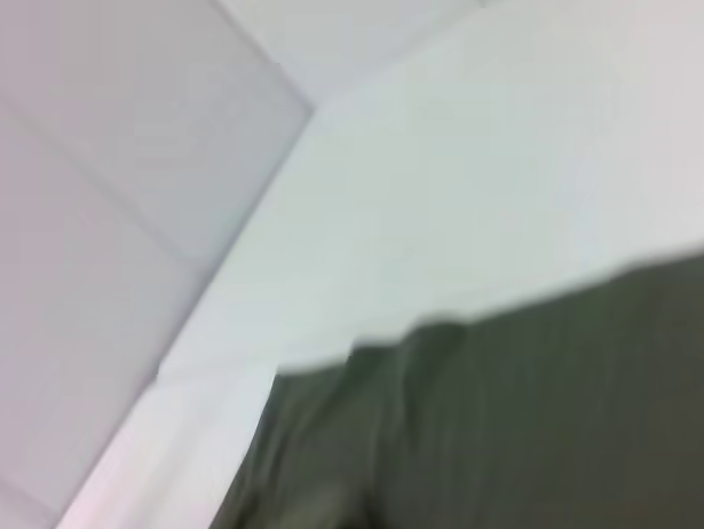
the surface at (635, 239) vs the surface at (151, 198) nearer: surface at (635, 239)
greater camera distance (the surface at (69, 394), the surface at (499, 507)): surface at (69, 394)
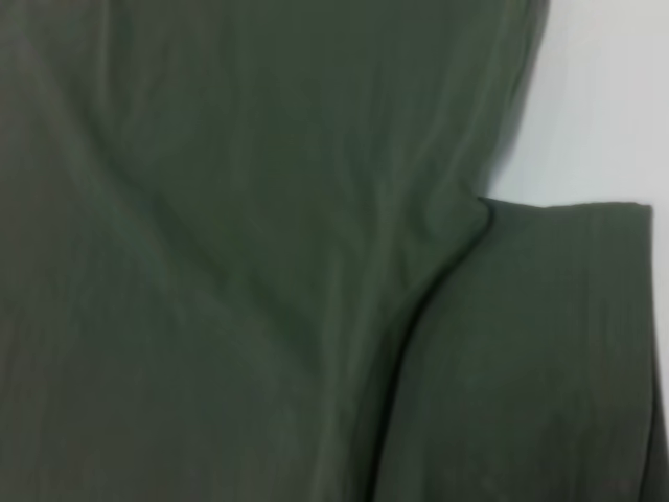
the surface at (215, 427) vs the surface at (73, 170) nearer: surface at (215, 427)
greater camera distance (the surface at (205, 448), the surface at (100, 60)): surface at (100, 60)
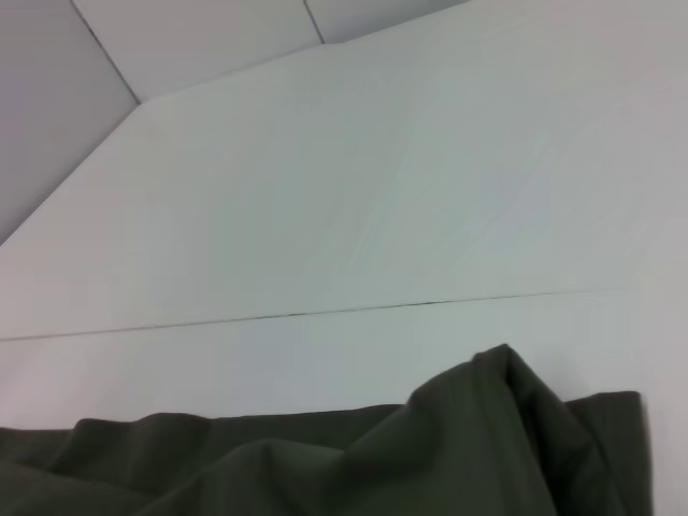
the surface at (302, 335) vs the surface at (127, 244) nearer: surface at (302, 335)
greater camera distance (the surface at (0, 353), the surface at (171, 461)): surface at (0, 353)
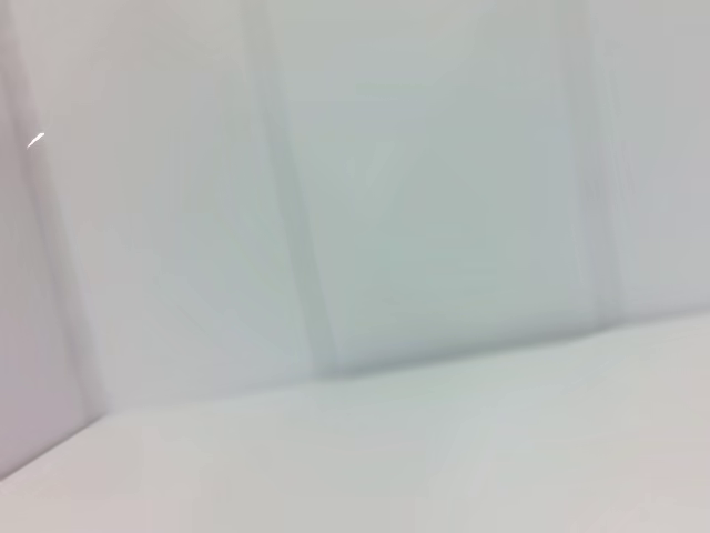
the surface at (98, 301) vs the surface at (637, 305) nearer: surface at (637, 305)
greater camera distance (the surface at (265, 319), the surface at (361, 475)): surface at (265, 319)
